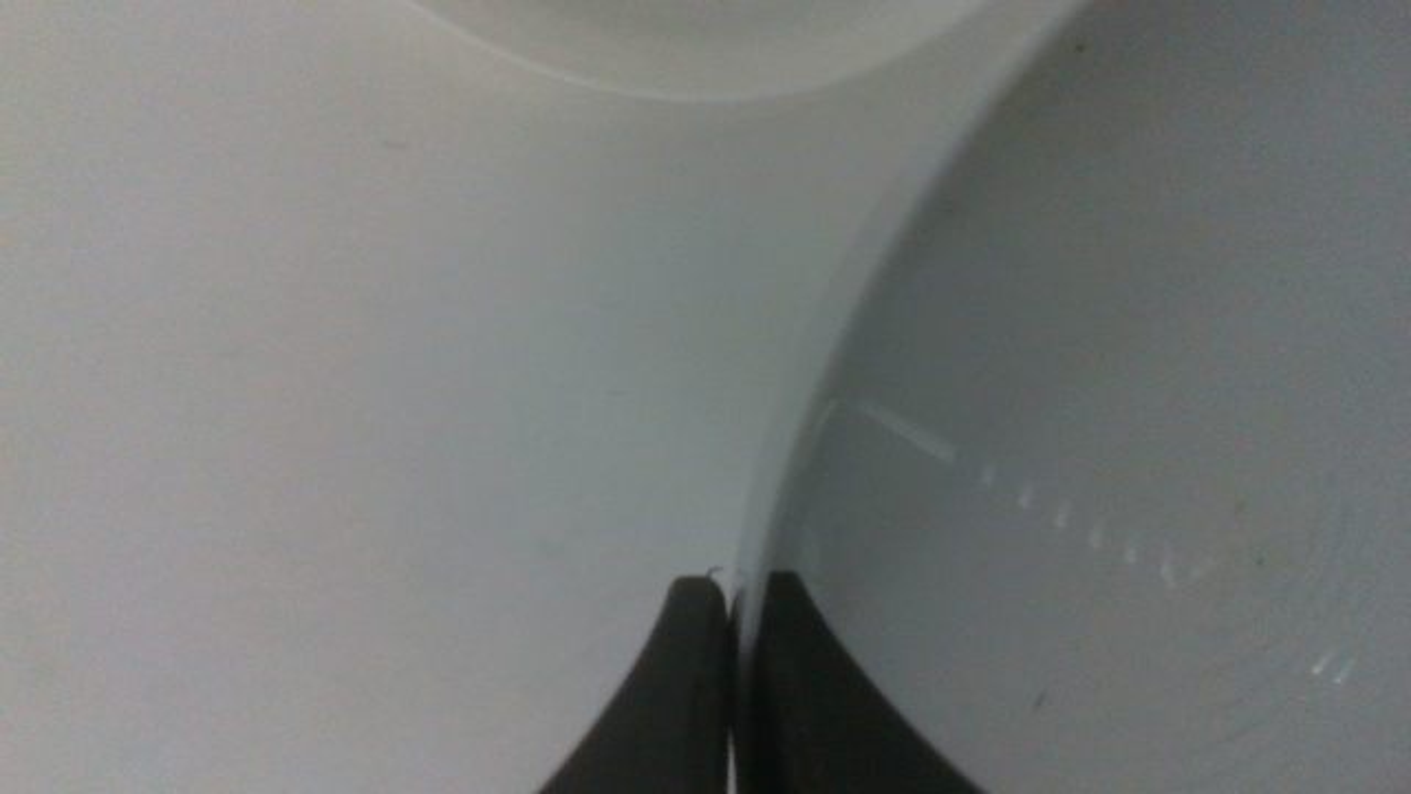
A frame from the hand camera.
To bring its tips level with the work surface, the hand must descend 3.9 inches.
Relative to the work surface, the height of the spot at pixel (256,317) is 0.0 inches.
